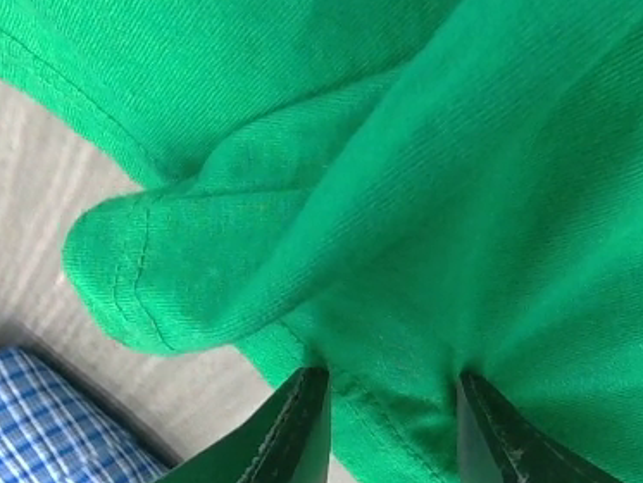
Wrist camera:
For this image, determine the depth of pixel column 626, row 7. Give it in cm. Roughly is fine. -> 10 centimetres
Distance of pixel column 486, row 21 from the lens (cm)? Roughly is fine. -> 11 centimetres
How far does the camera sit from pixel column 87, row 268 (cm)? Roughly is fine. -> 16 centimetres
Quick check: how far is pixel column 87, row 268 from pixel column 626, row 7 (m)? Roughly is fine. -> 0.12 metres
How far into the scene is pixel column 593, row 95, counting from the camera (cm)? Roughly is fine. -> 11 centimetres
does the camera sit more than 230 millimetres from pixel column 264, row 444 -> Nope
